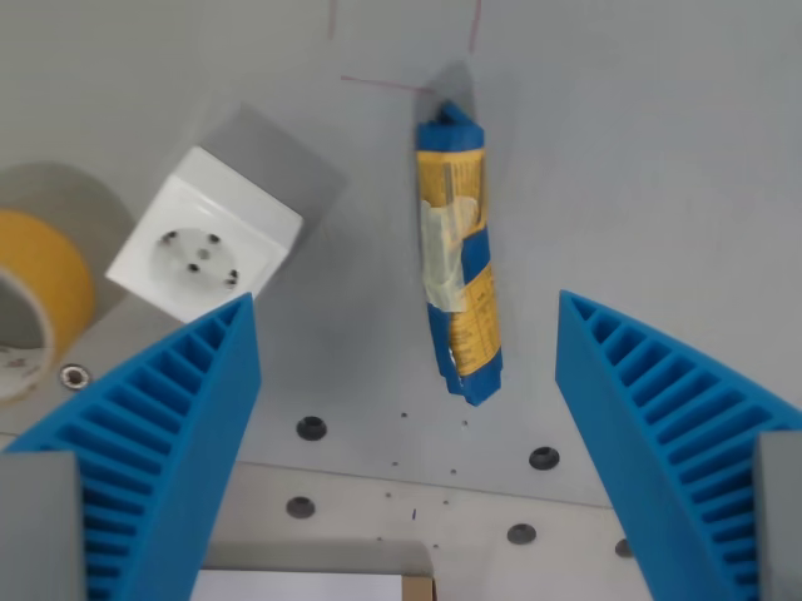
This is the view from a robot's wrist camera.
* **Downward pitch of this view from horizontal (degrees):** 64
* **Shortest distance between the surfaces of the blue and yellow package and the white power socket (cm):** 5.9
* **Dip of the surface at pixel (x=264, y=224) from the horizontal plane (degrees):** 88
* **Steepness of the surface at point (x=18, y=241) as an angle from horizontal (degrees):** 89
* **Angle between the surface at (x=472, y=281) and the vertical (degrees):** 41
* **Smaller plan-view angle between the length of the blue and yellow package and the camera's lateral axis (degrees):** 82
